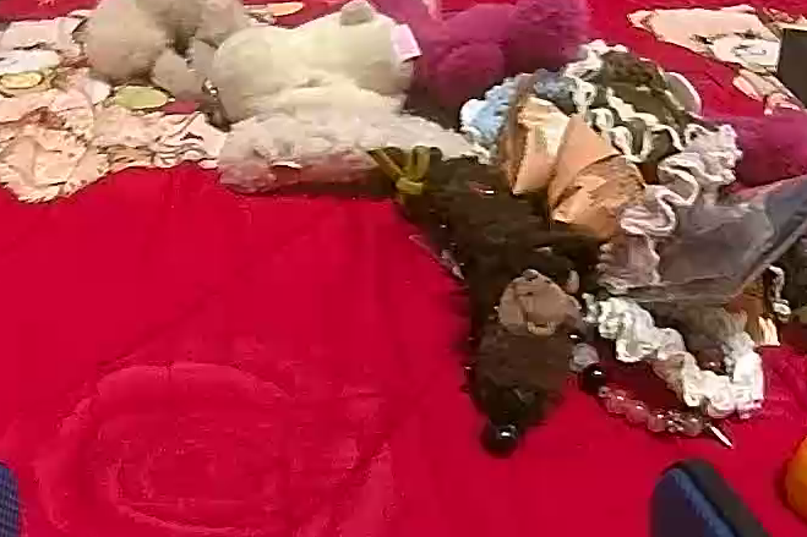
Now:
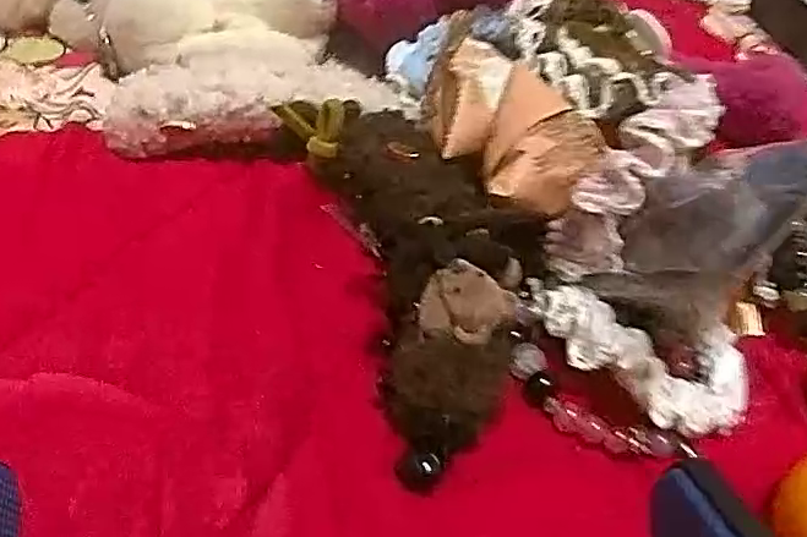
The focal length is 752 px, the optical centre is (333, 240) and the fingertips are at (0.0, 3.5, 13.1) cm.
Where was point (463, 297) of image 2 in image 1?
[535, 299]
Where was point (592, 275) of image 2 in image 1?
[635, 289]
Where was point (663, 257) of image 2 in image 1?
[692, 272]
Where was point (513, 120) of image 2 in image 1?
[571, 163]
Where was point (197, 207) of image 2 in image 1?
[306, 233]
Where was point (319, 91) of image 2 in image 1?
[406, 139]
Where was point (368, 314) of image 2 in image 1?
[453, 321]
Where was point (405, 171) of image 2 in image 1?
[483, 205]
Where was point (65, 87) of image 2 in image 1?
[174, 131]
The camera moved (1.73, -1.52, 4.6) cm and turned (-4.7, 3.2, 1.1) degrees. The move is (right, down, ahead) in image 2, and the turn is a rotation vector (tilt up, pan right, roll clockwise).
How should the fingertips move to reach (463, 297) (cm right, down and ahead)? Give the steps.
Same point in image 1: (535, 299)
Lens distortion: small
With the camera's turn undone = (535, 299) rotated by (4.7, -3.2, -1.1) degrees = (491, 233)
Shift in y = 233 - 297 = -64 px
Pixels from centre = 233 - 240 = -7 px
Depth = (focal length * move down - pixels from centre * move ahead) / shift = (752 * (-1.52) - (-7) * 4.6) / (-64) = (-1143.04 - (-32.2)) / (-64) = -1110.84 / (-64) = 17.4 cm
Right of the camera = (x - centre x) * depth / focal length = (463 - 333) * 17.4 / 752 = 3.0 cm
Down from the camera = (y - centre y) * depth / focal length = (297 - 240) * 17.4 / 752 = 1.3 cm
From the fingertips = (right, down, depth) - fingertips = (3.0, 1.3, 17.4) - (0.0, 3.5, 13.1) = (3.0, -2.2, 4.3) cm
Would closing now pinch that exact spot? no
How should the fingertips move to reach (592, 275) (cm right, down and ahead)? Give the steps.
Same point in image 1: (635, 289)
Lens distortion: large, but it mostly cancels out here
With the camera's turn undone = (635, 289) rotated by (4.7, -3.2, -1.1) degrees = (587, 222)
Shift in y = 222 - 275 = -53 px
Pixels from centre = 222 - 240 = -18 px
Depth = (focal length * move down - pixels from centre * move ahead) / shift = (752 * (-1.52) - (-18) * 4.6) / (-53) = (-1143.04 - (-82.8)) / (-53) = -1060.24 / (-53) = 20.0 cm
Right of the camera: about 7.2 cm
Down from the camera: about 1.0 cm
From the fingertips = (right, down, depth) - fingertips = (7.2, 1.0, 20.0) - (0.0, 3.5, 13.1) = (7.2, -2.5, 6.9) cm
Would closing now pinch that exact spot? no
